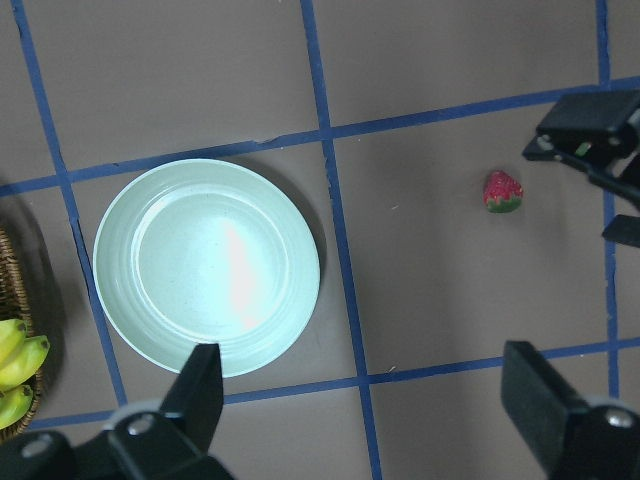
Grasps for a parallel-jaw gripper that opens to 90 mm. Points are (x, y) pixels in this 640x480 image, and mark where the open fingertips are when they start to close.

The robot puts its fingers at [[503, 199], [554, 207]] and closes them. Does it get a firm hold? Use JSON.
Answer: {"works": false, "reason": "finger_hits_object"}

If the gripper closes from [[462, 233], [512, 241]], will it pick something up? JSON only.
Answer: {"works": false, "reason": "misses"}

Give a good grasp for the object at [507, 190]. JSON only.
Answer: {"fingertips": [[469, 189], [525, 193]]}

